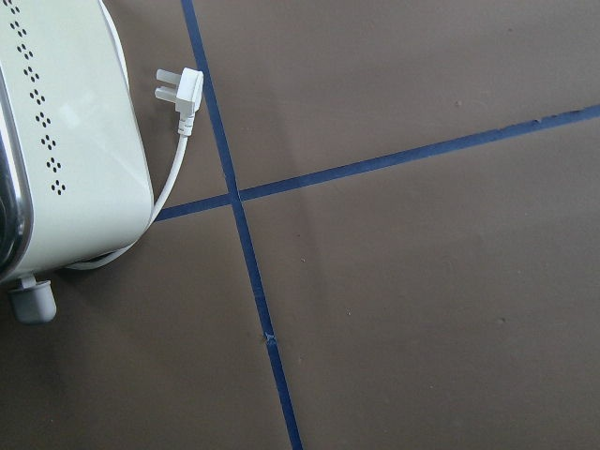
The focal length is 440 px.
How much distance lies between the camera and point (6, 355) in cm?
43.4

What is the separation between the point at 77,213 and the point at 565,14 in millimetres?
403

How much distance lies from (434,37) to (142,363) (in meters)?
0.398

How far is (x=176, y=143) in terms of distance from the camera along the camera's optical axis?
0.397 meters

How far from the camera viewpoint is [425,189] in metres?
0.380

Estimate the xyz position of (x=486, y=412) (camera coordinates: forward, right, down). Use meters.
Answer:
(0.393, 0.168, 0.167)

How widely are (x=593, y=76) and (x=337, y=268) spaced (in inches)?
10.50

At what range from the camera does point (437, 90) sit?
14.62 inches

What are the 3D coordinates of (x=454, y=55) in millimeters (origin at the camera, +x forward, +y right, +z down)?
(367, 130, -145)

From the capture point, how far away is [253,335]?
1.337 feet

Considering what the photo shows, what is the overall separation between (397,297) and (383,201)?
8.8 centimetres

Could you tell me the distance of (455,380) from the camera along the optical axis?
0.393 meters

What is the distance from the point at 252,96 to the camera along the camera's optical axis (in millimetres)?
387

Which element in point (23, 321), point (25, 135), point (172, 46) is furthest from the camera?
point (172, 46)

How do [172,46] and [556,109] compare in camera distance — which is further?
[172,46]

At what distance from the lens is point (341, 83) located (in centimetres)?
37.8

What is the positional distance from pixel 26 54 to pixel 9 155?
6.8 cm

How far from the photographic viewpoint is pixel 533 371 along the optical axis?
1.263 ft

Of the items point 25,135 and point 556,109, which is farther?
point 556,109

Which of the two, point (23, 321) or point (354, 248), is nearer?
point (23, 321)

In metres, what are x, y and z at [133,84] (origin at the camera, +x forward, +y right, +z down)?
(0.395, -0.151, -0.130)

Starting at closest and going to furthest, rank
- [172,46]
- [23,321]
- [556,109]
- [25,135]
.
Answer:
[25,135] → [23,321] → [556,109] → [172,46]

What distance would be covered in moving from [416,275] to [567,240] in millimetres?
130
